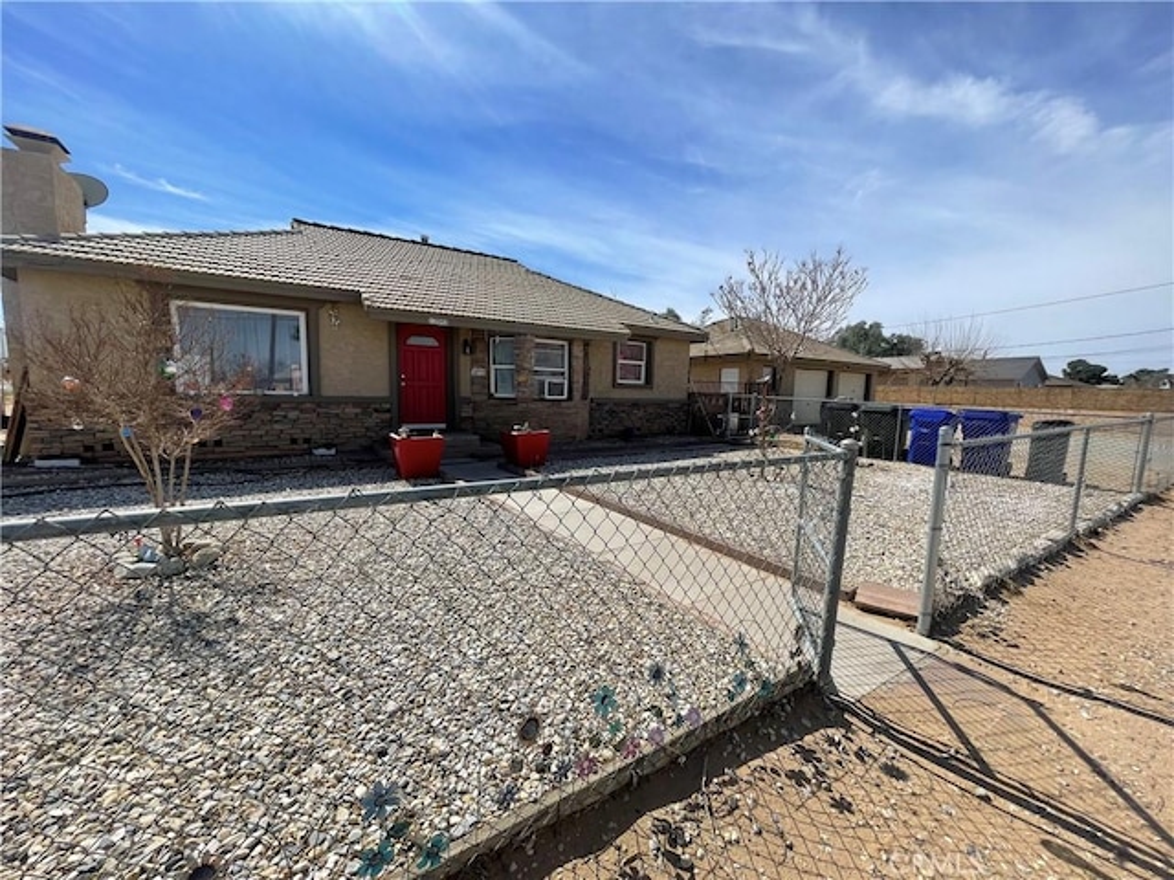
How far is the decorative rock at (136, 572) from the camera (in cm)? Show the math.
Edge pixels: (113, 572), (159, 569)
Real size ≈ 33.7 cm
Size in pixels = sqrt((159 - 113)^2 + (572 - 569)^2) = 46 px
Focal length ≈ 500 px
Depth = focal length * real size / size in pixels = 500 * 33.7 / 46 = 366.3 cm
